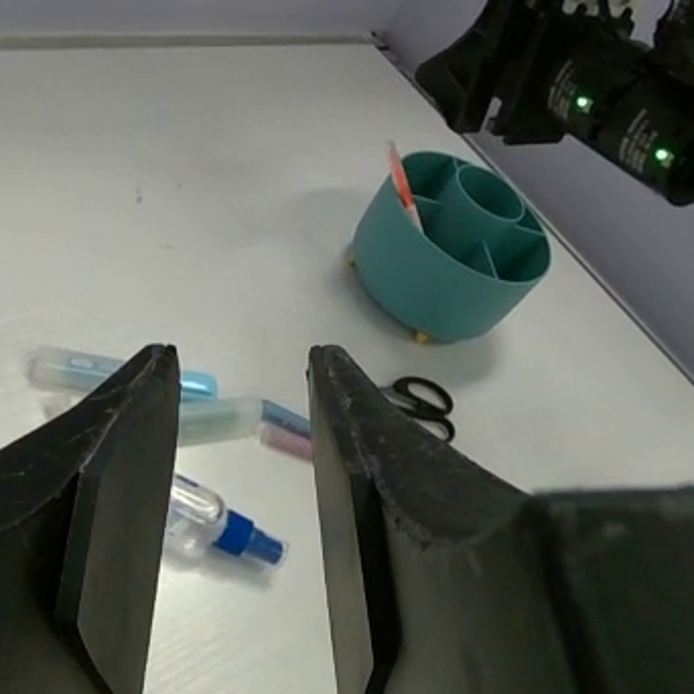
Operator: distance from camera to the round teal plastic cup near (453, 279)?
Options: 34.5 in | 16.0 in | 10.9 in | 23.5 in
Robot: 23.5 in
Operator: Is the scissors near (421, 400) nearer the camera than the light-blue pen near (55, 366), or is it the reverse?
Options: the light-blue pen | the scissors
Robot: the light-blue pen
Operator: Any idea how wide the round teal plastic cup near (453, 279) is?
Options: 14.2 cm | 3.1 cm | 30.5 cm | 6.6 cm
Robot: 14.2 cm
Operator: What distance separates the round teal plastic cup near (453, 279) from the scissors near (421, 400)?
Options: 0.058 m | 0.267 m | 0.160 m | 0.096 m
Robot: 0.096 m
